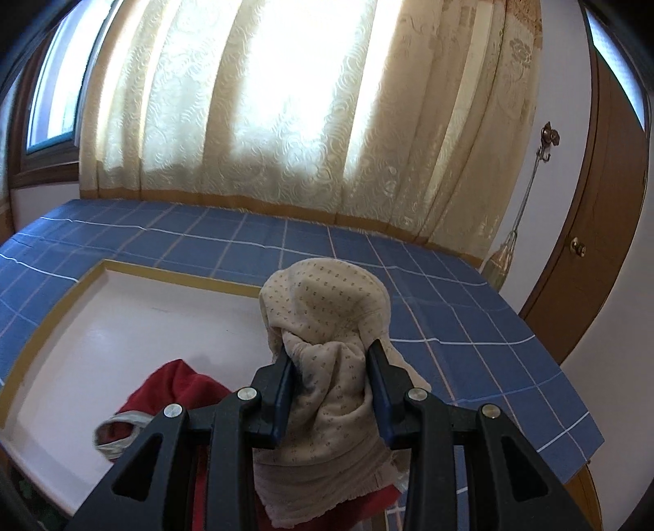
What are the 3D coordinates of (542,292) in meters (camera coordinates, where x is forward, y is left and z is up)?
(0.711, -0.820, -0.046)

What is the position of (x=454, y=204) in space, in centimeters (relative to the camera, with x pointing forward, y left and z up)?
(51.0, -28.7, 17.7)

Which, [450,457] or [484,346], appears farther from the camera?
[484,346]

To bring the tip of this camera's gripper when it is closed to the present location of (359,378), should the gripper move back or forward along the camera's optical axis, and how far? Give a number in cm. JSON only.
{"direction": "back", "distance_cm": 3.5}

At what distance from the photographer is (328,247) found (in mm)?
454

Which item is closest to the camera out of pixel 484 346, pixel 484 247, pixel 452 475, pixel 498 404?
pixel 452 475

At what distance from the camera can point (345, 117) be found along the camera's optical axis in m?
0.402

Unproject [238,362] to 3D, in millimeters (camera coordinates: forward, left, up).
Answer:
(203, 80, -72)

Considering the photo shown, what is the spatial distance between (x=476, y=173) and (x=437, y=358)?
17.14 inches

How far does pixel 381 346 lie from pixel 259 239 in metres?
0.362

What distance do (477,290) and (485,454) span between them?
1.604 ft

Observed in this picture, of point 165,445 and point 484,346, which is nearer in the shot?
point 165,445

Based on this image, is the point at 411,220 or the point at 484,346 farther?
the point at 411,220

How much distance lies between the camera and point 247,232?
17.10 inches

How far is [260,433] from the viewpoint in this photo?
0.208ft

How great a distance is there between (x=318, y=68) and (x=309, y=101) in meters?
0.074

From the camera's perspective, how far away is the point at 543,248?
0.622m

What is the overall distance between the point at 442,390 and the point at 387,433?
0.196 m

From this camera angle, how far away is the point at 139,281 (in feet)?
0.774

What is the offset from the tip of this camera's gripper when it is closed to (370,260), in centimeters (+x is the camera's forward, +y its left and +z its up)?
(31.7, -7.1, 7.2)

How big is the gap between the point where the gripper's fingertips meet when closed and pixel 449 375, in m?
0.187

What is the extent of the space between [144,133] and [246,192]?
301mm

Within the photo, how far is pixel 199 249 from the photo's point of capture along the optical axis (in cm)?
35.2

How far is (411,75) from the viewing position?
339 millimetres

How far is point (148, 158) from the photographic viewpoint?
41.2cm

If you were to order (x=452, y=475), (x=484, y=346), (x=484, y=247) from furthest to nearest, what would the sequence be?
1. (x=484, y=247)
2. (x=484, y=346)
3. (x=452, y=475)

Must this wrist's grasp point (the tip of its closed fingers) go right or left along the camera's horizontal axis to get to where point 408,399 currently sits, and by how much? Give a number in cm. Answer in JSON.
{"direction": "right", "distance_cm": 2.4}
